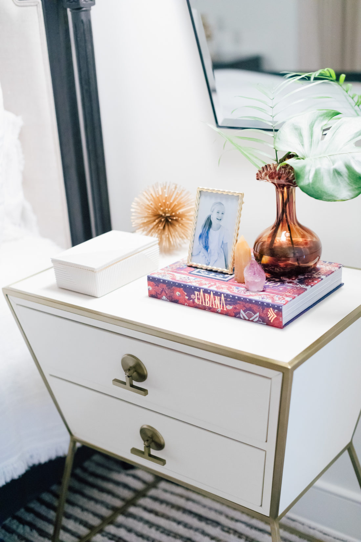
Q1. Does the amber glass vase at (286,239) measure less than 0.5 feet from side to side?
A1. Yes.

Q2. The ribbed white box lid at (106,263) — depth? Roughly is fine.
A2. 5 feet, roughly.

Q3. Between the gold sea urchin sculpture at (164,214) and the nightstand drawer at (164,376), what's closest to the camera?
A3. The nightstand drawer is closest.

